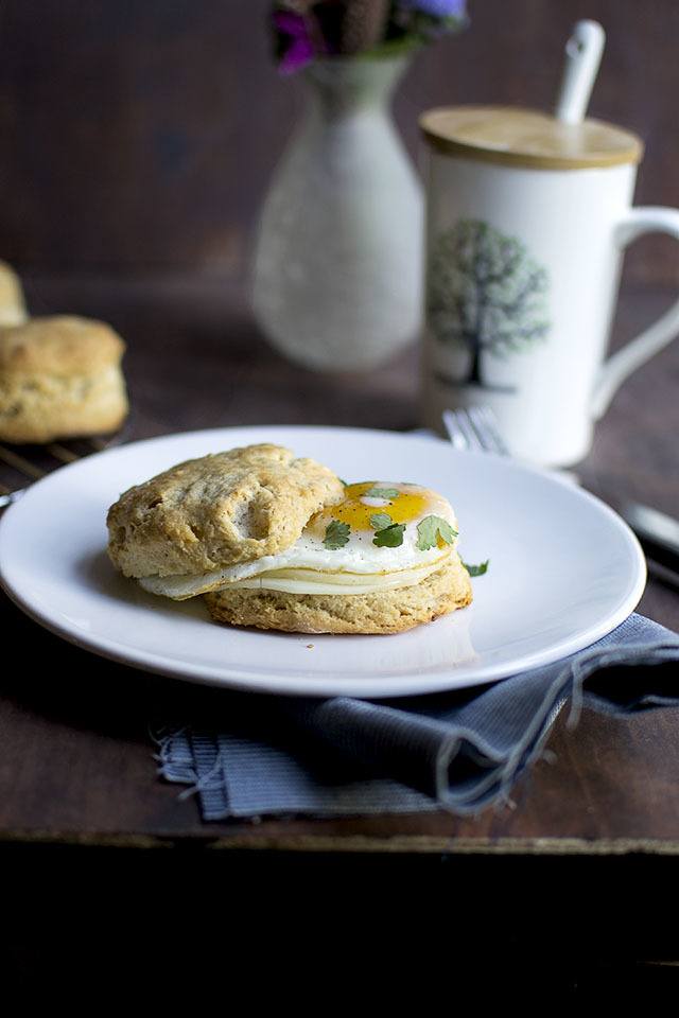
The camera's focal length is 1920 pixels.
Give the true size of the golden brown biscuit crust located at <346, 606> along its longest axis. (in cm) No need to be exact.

7 centimeters.

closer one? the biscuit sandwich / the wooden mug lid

The biscuit sandwich.

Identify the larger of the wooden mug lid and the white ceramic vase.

The white ceramic vase.

